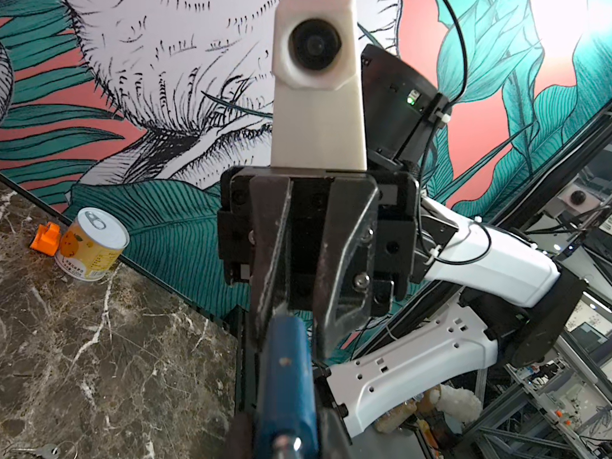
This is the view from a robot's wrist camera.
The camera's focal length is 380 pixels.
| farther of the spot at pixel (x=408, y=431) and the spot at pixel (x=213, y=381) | the spot at pixel (x=408, y=431) |
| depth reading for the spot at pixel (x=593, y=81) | 686 mm |
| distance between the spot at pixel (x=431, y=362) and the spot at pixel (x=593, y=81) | 580 mm |
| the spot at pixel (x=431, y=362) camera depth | 444 mm |
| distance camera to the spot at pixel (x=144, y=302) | 562 mm |
